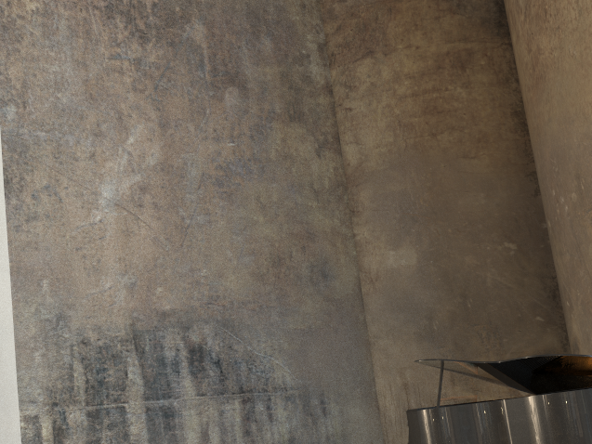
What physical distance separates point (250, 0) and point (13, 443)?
5364 mm

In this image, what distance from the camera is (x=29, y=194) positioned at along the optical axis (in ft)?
22.2

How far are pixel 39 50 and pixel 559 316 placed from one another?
19.0 ft

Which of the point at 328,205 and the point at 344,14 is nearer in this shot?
the point at 328,205

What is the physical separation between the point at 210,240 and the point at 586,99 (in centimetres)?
350

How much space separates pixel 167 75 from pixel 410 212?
2.93 meters

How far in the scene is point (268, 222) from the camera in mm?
8323

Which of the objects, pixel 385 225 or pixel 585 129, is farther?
pixel 385 225

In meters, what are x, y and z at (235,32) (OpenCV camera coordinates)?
(-0.64, -1.99, 8.78)

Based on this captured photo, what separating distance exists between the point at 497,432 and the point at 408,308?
10.9 ft

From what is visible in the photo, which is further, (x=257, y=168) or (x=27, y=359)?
(x=257, y=168)

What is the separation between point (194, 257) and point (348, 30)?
138 inches

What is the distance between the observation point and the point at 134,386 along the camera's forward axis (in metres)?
6.86

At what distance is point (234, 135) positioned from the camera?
8376mm

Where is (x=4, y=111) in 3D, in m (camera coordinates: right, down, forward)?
(-2.46, -0.94, 6.84)

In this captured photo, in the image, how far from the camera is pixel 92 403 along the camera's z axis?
6574 mm

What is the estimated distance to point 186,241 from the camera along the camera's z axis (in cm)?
763

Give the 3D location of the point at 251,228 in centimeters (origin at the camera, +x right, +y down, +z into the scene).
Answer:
(-45, 6, 817)

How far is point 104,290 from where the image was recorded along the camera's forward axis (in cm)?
695

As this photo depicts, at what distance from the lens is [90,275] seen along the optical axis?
22.7ft

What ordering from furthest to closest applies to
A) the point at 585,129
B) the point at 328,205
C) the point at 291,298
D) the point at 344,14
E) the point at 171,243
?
the point at 344,14 → the point at 328,205 → the point at 291,298 → the point at 171,243 → the point at 585,129

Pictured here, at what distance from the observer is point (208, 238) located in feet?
25.6

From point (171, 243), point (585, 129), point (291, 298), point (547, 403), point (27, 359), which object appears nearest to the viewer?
point (547, 403)
